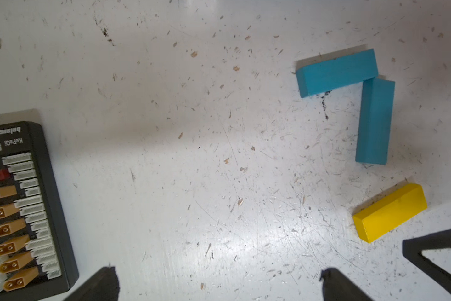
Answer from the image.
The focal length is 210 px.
Which direction, left or right, aligns the end effector with the black charging board at (x=0, y=213)?
left
Which way should I jog the tool to line it up with the yellow building block at (x=388, y=211), left or right?
right
The yellow building block at (x=388, y=211) — how far ahead of the fingertips along the approach axis?
13.6 cm
how far do I still have to push forward to be even with the black charging board at (x=0, y=213)
7.0 cm
